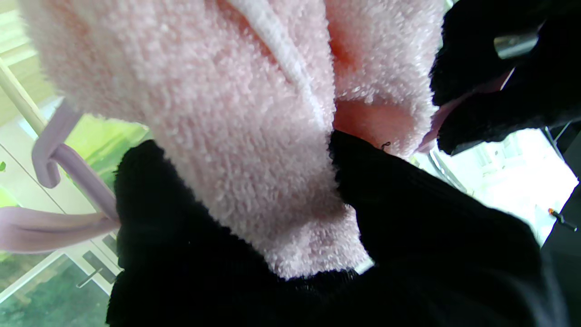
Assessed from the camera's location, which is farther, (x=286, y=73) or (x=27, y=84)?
(x=27, y=84)

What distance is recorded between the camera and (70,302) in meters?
0.434

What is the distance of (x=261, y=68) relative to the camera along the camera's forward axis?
0.065 meters

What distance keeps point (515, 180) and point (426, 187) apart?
1.060 metres

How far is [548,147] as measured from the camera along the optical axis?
0.837 meters

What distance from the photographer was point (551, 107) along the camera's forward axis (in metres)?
0.097

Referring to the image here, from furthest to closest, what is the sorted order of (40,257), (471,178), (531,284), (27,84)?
(471,178) → (40,257) → (27,84) → (531,284)

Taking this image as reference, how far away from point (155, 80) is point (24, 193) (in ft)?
1.840

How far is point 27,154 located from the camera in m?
0.431

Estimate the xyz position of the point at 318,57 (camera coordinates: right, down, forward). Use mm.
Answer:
(11, -30, 69)

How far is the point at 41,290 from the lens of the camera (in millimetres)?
420

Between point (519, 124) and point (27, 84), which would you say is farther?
point (27, 84)

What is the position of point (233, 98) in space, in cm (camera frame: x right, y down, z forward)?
(-1.2, -1.7, 6.3)

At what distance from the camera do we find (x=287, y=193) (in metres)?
0.074

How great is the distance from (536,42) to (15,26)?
40.7cm

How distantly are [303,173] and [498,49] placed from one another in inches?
3.78

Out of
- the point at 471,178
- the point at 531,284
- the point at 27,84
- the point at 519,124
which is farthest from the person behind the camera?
the point at 471,178

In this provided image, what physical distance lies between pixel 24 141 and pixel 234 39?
57.5 centimetres

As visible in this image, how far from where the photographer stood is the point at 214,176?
0.065 m

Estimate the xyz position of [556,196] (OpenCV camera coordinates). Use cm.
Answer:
(99.2, 11.3, 87.5)

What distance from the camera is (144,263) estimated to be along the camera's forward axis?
63mm

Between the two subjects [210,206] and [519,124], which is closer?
[210,206]

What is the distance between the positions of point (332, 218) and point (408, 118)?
0.150 ft
